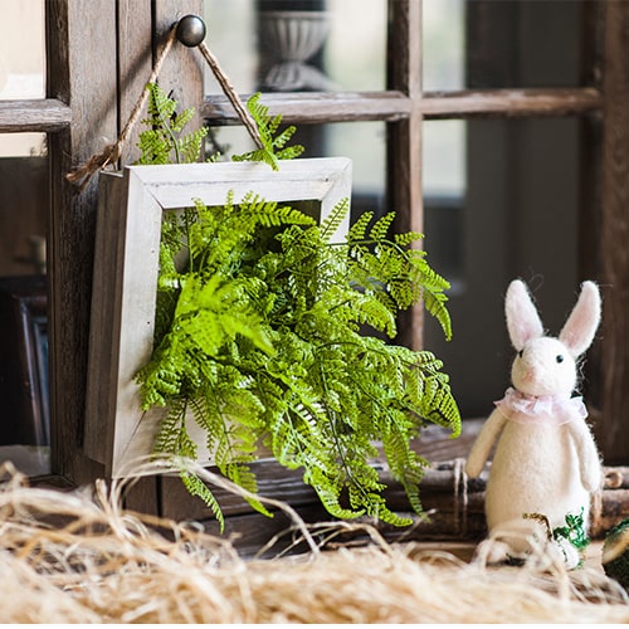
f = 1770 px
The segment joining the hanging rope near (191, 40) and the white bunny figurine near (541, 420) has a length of 0.41 m.
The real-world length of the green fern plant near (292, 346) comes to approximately 0.37 m.
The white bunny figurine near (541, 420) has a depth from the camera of 1.41 m.
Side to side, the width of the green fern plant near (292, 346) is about 0.25 m.
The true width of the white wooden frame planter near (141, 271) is 0.18 m.
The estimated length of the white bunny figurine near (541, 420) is 0.23 m.
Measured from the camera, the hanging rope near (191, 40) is 1.38 m away.
